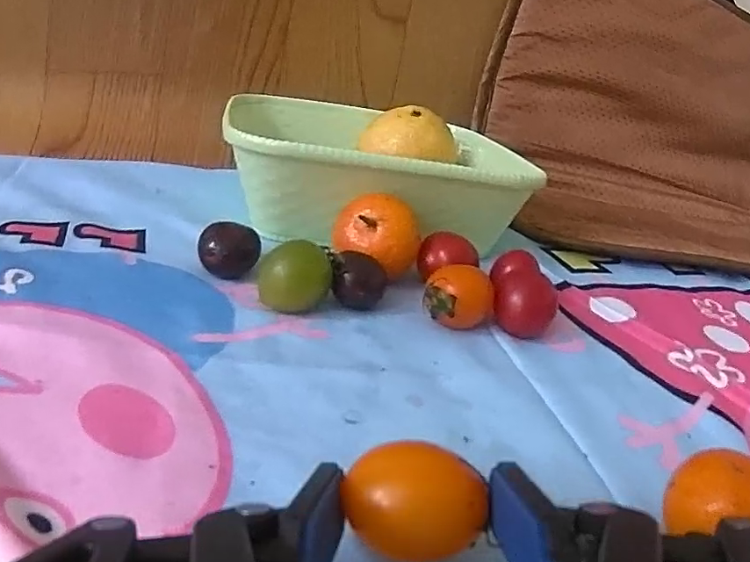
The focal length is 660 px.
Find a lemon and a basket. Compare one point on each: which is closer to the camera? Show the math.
Lemon: at (412, 133), depth ≈ 39.7 cm
Basket: at (300, 165), depth ≈ 29.1 cm
Comparison: 29.1 < 39.7
Closer: basket
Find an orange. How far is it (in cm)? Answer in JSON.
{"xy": [715, 486], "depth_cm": 16.9}
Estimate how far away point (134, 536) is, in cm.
9.0
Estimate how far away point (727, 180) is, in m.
0.595
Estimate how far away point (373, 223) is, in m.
0.286
